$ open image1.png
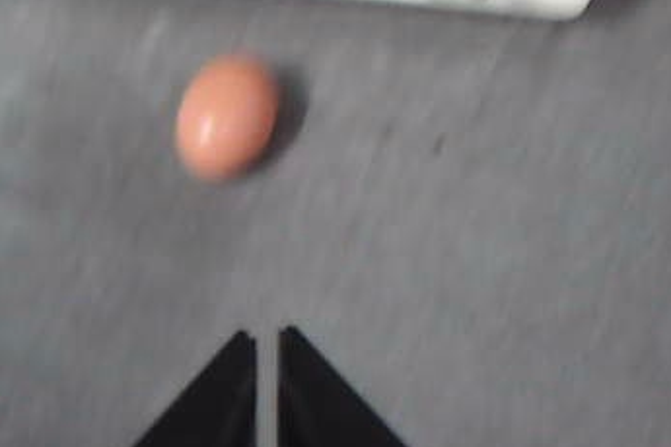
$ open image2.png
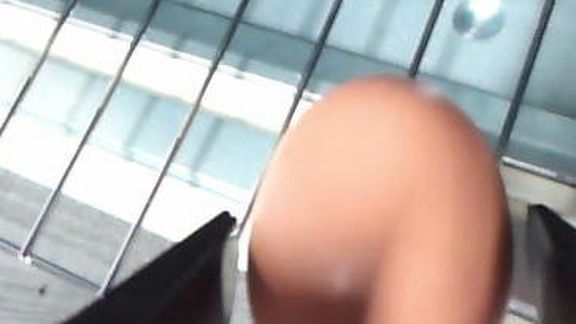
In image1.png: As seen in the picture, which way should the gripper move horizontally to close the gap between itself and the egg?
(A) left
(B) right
(A)
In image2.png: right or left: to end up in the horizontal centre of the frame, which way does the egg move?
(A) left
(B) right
(A)
